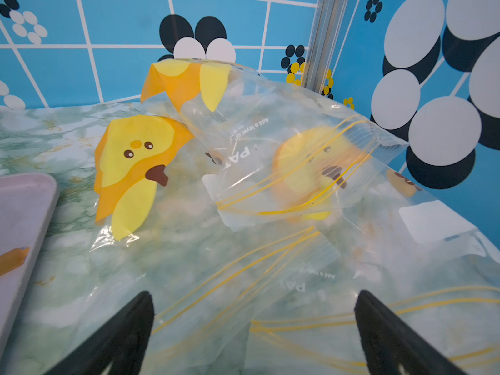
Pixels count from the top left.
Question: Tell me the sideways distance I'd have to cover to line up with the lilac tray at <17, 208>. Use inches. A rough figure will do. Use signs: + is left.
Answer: 9

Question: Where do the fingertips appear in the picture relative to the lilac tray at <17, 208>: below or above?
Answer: below

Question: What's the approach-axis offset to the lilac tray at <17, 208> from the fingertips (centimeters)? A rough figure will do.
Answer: 10

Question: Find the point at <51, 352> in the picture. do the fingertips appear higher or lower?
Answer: higher

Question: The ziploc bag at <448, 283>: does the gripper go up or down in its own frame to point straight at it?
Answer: down

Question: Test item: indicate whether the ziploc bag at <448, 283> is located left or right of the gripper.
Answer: right

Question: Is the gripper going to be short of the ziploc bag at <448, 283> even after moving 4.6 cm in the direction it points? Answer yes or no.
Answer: yes

